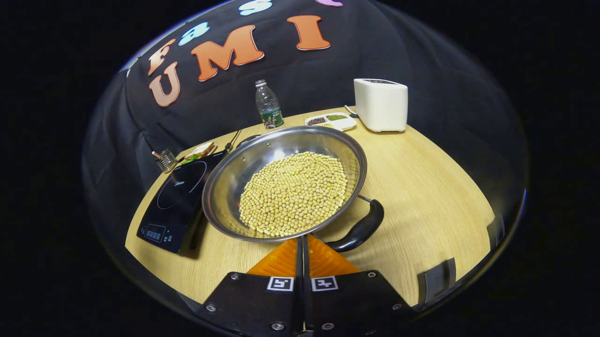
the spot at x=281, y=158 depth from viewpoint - 12 in
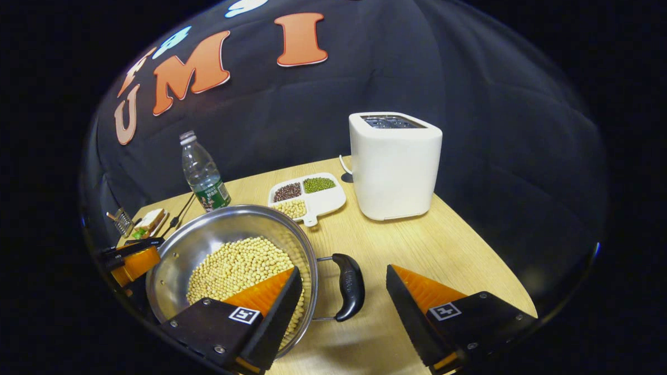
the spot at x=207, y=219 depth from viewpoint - 10 in
